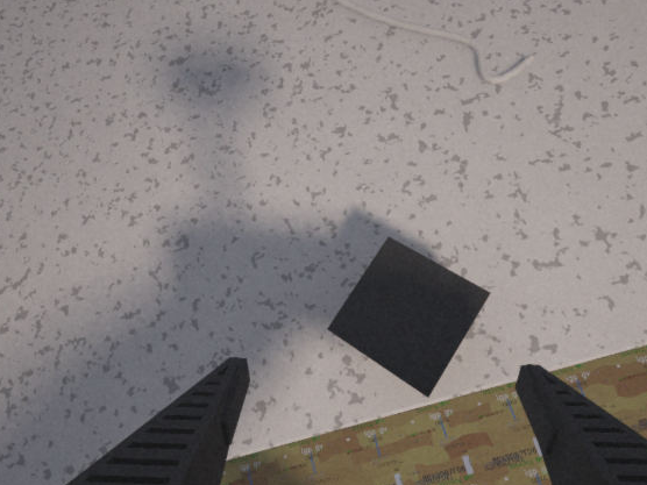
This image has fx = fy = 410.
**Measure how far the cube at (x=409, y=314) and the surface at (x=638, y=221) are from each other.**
0.171 m

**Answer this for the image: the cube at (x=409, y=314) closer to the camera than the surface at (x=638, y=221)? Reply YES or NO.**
YES

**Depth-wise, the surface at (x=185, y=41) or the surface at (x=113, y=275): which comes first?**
The surface at (x=113, y=275)

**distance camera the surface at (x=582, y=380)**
0.939 m

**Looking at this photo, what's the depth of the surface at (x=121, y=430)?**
0.283 m

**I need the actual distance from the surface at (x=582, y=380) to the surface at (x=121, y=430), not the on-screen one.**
1.015 m

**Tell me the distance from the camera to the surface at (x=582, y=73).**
0.299 m

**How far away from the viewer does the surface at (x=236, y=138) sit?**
0.347 m

